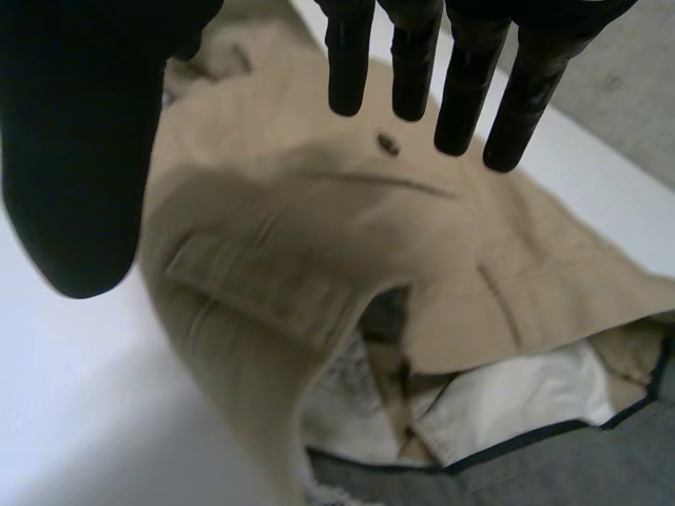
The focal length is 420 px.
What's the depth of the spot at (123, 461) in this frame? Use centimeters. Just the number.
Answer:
30.9
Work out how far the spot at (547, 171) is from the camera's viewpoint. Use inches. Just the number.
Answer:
22.3
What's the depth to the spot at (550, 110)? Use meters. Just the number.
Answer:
0.675
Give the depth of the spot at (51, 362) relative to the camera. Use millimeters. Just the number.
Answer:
328
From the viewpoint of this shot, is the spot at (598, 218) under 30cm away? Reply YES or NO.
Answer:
NO
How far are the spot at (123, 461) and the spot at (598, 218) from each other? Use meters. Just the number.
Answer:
0.587
